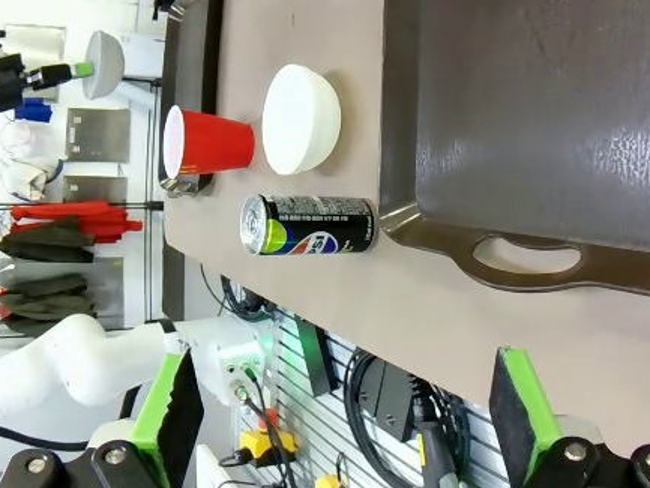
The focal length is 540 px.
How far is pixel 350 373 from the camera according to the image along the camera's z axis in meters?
0.788

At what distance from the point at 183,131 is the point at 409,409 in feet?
1.495

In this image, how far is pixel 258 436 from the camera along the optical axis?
968 mm

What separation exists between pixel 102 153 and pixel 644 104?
13.036 feet

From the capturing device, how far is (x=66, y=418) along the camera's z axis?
3.821 m

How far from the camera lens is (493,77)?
0.364m

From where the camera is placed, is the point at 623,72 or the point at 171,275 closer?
the point at 623,72

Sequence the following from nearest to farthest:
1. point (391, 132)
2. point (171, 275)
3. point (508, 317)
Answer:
1. point (508, 317)
2. point (391, 132)
3. point (171, 275)

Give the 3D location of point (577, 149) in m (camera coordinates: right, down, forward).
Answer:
(0.157, -0.057, 0.309)

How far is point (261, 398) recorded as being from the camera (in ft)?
3.288

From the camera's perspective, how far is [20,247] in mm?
3487

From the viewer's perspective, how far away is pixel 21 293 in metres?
3.617

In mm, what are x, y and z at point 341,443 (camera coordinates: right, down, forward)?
(26, 324, 842)

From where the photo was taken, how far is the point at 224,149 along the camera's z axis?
0.713 metres

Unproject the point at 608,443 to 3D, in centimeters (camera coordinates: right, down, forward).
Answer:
(17.6, 12.7, 29.3)

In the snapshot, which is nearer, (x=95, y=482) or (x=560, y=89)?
(x=95, y=482)

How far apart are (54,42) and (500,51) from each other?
3887 millimetres

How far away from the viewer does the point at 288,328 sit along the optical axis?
0.974 m

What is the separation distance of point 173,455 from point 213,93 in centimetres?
80.9

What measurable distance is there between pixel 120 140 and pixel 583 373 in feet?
12.961

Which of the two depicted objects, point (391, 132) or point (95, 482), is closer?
point (95, 482)

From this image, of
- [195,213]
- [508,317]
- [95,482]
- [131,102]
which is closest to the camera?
[95,482]

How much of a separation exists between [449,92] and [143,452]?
366 millimetres
